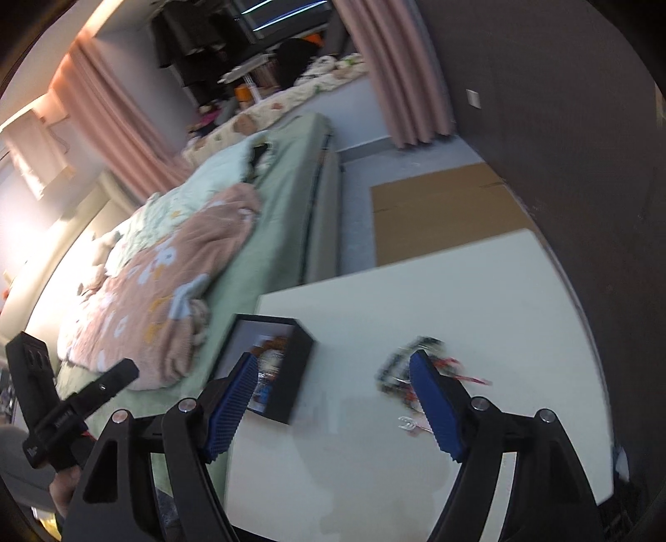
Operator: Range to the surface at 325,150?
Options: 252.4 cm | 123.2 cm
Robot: 123.2 cm
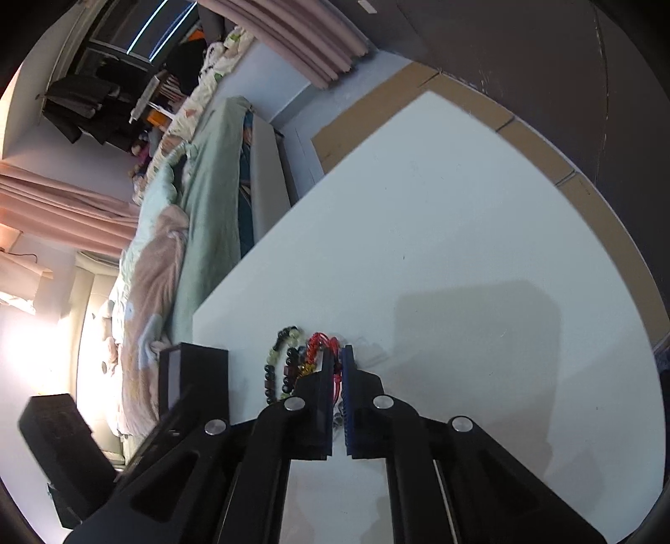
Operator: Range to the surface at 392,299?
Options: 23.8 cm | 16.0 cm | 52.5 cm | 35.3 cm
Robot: 16.0 cm
